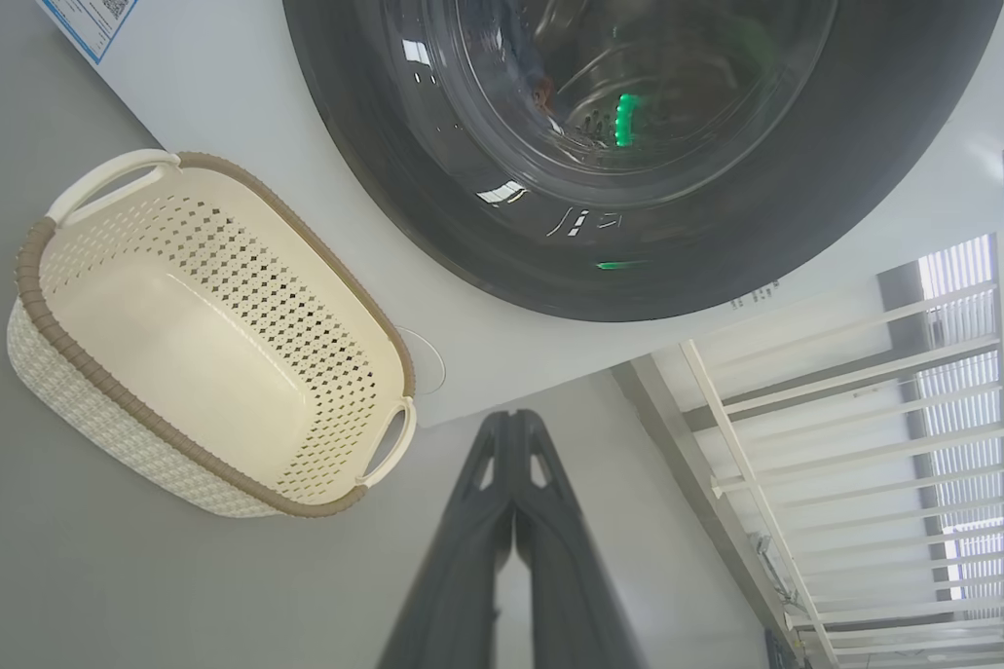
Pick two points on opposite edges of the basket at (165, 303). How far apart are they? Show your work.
Real size ~ 28.5 cm
Opposite edges: (52, 202), (370, 486)
Apparent size = sqrt((370 - 52)**2 + (486 - 202)**2) = 426 px
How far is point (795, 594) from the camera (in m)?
2.13
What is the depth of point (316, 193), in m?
0.45
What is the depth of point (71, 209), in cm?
27.1
